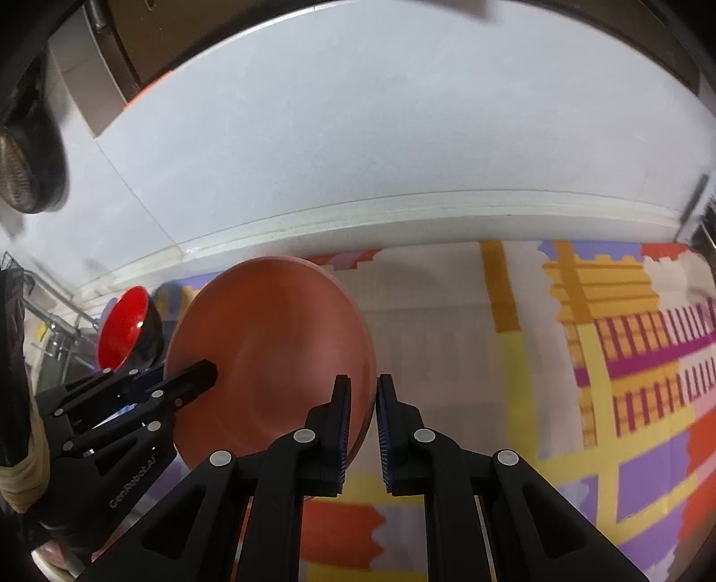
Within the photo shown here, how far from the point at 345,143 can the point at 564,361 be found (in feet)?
0.863

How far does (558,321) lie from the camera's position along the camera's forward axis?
0.210m

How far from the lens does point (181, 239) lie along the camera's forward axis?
0.286 meters

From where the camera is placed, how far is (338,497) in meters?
0.178

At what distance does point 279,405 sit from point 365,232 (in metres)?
0.180

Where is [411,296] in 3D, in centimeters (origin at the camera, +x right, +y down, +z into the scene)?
(4.5, -1.1, 25.1)

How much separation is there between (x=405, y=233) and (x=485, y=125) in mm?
132

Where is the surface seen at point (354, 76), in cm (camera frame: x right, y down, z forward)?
(-0.6, -16.5, 14.4)

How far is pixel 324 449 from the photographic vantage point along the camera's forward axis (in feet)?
0.245

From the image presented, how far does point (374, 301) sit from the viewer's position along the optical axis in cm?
25.6

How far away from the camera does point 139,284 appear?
13.27 inches

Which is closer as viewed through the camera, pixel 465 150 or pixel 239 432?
pixel 239 432

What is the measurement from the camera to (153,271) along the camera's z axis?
12.45 inches

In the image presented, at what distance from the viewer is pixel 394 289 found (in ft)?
0.841

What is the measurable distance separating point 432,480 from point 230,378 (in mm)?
144

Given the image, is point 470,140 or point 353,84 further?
point 470,140

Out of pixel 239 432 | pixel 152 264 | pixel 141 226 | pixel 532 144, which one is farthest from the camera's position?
pixel 152 264
